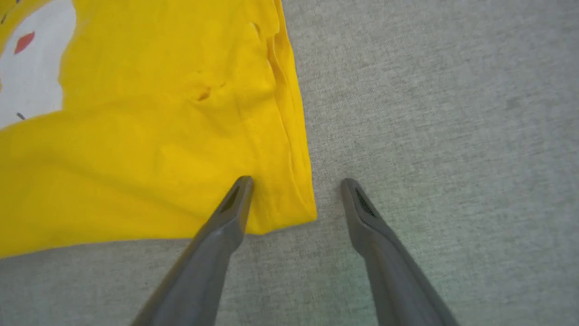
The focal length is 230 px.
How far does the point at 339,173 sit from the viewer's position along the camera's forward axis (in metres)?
0.098

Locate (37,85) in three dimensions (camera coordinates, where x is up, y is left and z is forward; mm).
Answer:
(52, 171, 147)

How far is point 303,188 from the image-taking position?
100mm

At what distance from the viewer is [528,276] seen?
8.3 cm

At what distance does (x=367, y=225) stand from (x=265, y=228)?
0.045 meters

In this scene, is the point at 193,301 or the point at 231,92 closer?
the point at 193,301

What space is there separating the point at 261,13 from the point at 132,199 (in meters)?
0.113

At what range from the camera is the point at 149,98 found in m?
0.120

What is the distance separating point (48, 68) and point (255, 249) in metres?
0.188

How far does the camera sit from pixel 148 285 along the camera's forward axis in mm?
108

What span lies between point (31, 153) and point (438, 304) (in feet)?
0.657

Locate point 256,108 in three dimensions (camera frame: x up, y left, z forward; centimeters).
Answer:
(2.5, 1.5, 10.5)

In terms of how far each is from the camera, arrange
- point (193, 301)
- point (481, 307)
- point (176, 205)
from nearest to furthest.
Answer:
point (193, 301)
point (481, 307)
point (176, 205)

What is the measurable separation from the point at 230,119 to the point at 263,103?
0.057 ft

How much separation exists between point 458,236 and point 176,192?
0.399ft

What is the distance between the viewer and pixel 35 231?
119 mm

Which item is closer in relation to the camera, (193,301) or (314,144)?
(193,301)

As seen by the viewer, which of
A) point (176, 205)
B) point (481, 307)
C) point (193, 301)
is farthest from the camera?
point (176, 205)

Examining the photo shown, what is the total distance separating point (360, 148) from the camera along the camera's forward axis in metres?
0.099

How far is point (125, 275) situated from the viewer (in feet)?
0.363

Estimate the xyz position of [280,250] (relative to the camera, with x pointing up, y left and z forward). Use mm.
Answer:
(-37, 4, 98)

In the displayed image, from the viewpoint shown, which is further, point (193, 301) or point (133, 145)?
point (133, 145)

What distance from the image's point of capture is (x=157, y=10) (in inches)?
5.35
